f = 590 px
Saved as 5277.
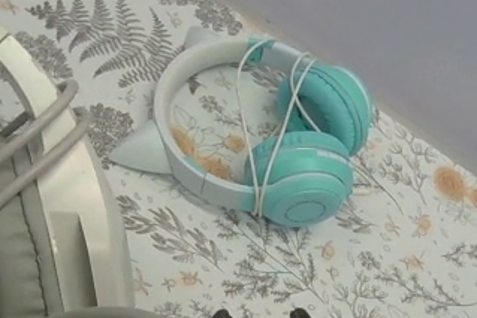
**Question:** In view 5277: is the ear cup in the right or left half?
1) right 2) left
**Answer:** 2

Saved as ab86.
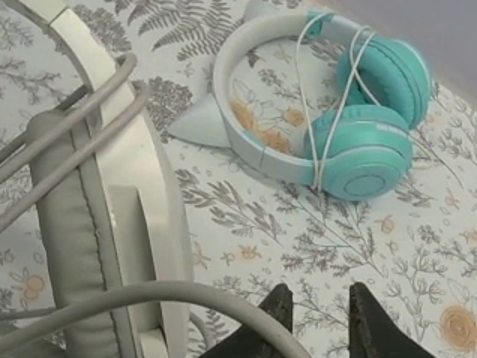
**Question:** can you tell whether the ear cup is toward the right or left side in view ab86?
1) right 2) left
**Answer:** 2

